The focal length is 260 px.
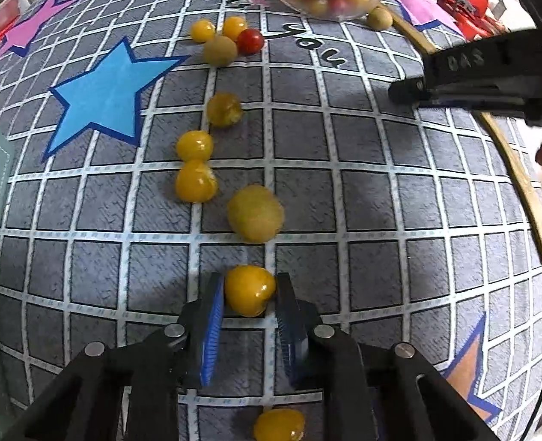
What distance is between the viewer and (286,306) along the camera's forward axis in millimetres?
96

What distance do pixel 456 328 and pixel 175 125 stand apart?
0.740 ft

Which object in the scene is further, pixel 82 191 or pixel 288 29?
pixel 288 29

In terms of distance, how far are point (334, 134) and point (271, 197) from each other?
7.0cm

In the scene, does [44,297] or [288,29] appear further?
[288,29]

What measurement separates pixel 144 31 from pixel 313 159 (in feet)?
0.670

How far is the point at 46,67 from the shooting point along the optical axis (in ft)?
0.536

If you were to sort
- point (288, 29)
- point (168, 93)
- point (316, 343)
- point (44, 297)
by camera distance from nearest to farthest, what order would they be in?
point (316, 343) < point (44, 297) < point (168, 93) < point (288, 29)

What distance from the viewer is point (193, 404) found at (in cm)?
10.8

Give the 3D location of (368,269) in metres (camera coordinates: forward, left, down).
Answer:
(0.137, -0.054, 0.027)

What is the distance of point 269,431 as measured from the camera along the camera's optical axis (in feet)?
0.308

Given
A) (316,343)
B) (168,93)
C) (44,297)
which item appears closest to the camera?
(316,343)

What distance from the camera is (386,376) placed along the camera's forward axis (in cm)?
6.8

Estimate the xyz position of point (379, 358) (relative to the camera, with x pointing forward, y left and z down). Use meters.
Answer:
(0.072, -0.036, 0.045)

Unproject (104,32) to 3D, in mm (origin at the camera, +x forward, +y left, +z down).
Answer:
(178, 167, -193)

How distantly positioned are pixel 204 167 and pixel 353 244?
0.292 feet

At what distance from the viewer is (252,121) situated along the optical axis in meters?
0.156

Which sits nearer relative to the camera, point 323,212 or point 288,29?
point 323,212

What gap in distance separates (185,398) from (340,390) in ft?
0.310

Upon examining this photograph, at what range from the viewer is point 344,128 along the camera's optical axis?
0.161m

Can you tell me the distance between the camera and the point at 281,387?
116mm

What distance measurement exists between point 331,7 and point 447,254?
0.743 feet

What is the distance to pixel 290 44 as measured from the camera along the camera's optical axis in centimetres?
18.3
